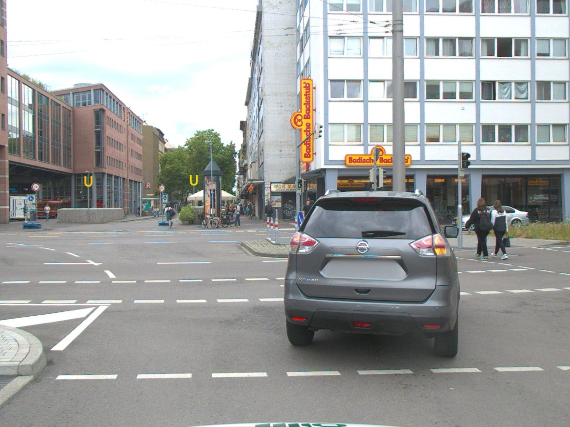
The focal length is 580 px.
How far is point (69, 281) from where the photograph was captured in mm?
11658

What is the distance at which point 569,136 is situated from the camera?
132ft

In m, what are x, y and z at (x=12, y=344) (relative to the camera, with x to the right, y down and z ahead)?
(-2.80, 1.28, 5.85)

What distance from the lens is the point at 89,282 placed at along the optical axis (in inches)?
452

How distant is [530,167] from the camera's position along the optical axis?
4004cm

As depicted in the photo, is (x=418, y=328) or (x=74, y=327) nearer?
(x=418, y=328)

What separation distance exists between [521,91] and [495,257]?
87.2 ft

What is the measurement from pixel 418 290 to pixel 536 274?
932 cm

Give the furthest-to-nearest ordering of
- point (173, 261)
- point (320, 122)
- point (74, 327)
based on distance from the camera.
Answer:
1. point (320, 122)
2. point (173, 261)
3. point (74, 327)

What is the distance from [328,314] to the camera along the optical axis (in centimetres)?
543

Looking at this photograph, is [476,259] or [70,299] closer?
[70,299]

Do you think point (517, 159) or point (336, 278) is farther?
point (517, 159)

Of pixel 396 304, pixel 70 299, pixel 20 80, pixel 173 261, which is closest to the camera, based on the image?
pixel 396 304

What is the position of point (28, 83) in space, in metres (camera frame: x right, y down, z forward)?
(-33.15, -16.11, 73.50)

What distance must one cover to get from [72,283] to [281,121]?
4255cm

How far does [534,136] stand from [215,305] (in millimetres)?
36585

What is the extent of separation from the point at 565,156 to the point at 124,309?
127 ft

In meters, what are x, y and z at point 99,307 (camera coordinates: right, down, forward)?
(-2.80, 1.36, 8.60)

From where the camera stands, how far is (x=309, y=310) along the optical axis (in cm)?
557

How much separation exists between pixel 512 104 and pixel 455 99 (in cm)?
400

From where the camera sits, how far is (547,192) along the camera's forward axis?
53.7 m

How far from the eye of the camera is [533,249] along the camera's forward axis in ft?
65.5

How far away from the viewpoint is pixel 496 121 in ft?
131
